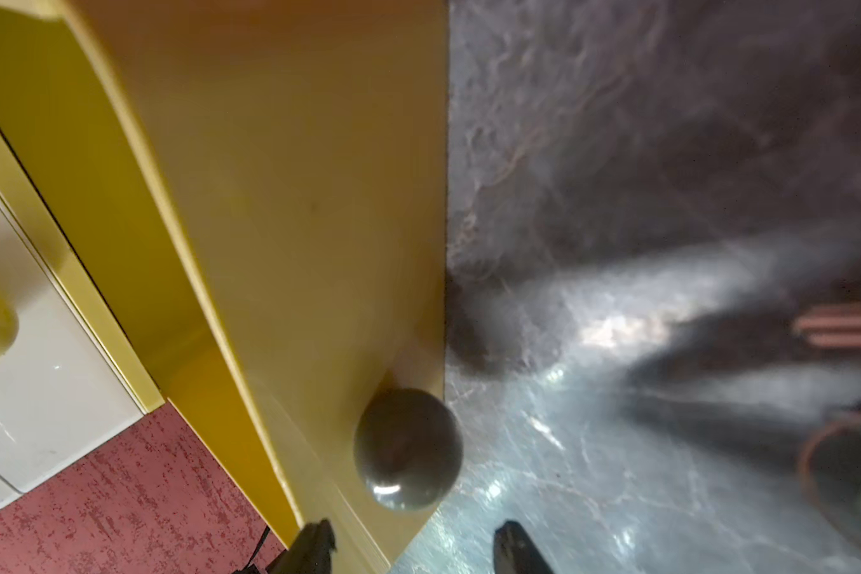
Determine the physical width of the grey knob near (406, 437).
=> 2.7 cm.
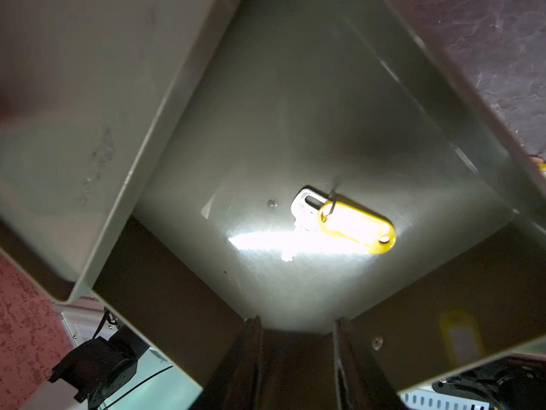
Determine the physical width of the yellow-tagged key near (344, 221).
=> 1.9 cm.
